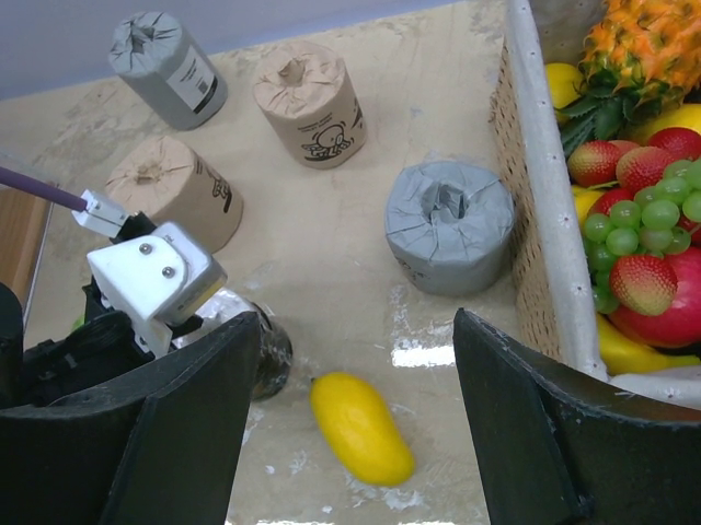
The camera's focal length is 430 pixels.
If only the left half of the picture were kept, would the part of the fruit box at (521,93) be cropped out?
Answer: yes
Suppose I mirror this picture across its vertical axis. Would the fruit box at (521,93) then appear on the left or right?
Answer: left
